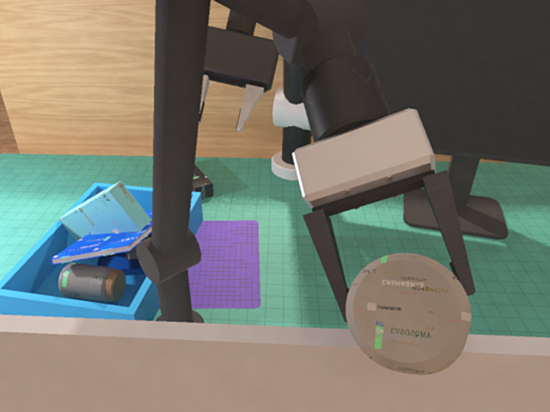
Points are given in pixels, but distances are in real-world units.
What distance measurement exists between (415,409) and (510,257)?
25.41 inches

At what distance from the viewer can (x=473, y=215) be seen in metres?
1.086

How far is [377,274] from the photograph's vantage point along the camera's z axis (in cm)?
30.6

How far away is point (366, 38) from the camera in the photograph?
37.24 inches

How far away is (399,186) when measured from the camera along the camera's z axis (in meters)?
0.373

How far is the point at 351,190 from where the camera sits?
0.375m

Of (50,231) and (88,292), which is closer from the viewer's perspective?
(88,292)

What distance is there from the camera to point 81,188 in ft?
3.854

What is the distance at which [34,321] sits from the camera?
1.340ft

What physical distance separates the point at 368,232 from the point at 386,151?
0.690m

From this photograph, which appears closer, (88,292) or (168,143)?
(168,143)

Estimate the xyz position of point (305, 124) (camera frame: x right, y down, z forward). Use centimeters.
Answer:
(7.6, -20.4, 115.4)

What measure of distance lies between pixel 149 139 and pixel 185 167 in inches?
37.79

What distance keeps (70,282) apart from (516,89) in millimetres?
927

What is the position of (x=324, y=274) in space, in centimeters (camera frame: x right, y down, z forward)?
(9.7, 13.5, 91.4)

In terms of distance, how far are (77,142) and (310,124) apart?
4.021 ft

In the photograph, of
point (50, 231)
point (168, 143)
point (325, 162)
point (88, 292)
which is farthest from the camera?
point (50, 231)

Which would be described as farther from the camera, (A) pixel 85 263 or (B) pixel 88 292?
(A) pixel 85 263

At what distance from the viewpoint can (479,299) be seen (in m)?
0.866

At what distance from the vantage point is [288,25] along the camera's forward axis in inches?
17.03

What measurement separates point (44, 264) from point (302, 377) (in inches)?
25.54

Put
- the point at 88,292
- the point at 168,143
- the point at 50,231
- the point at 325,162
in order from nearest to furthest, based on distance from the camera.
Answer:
the point at 325,162
the point at 168,143
the point at 88,292
the point at 50,231

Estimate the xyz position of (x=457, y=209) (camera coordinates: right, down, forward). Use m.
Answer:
(0.429, 0.009, 1.106)
